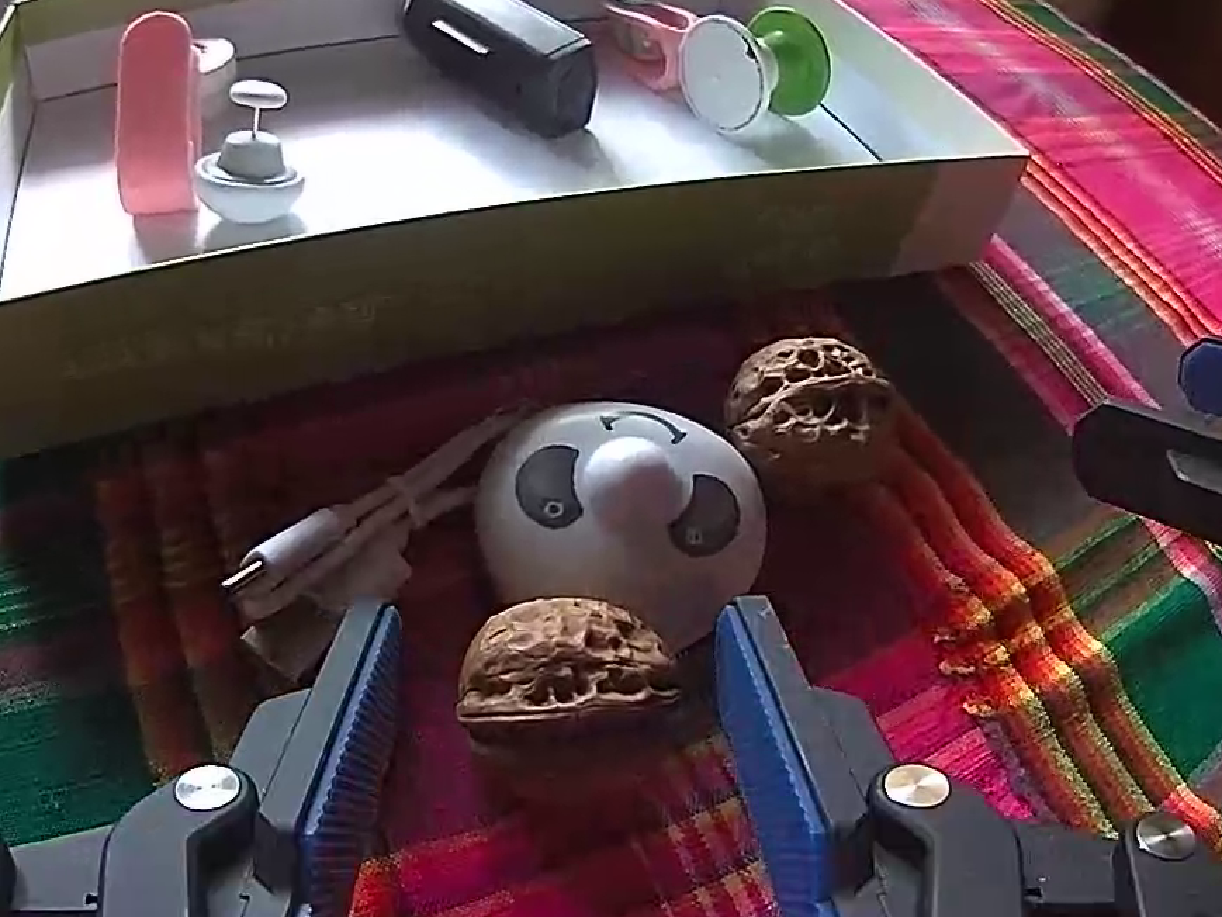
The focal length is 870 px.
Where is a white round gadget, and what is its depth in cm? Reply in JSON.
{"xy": [622, 523], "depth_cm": 12.5}
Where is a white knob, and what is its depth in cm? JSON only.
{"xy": [249, 179], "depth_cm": 17.5}
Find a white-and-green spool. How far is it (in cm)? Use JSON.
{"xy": [755, 66], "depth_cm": 21.3}
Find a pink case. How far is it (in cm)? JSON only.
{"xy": [158, 137], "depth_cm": 17.4}
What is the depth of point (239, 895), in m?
0.066
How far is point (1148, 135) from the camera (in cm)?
30.7
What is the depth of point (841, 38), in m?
0.240
